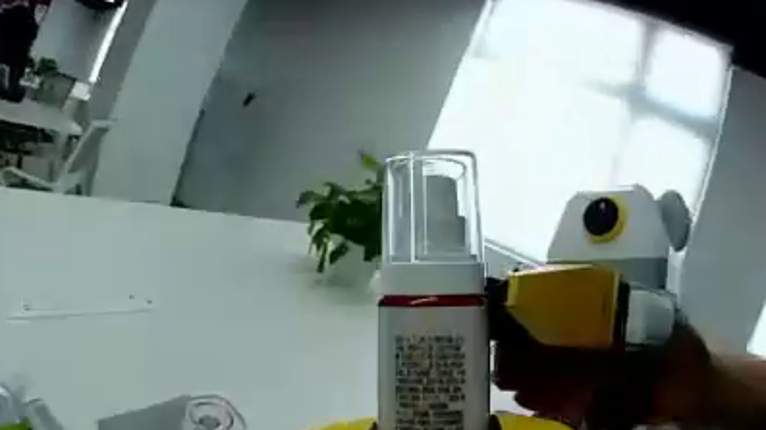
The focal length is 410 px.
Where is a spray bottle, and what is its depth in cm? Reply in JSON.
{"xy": [431, 309], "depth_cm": 10.6}
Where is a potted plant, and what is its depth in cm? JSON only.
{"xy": [344, 213], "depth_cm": 106.7}
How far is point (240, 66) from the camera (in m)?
3.39
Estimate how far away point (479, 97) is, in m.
2.60
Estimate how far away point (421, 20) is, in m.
2.77
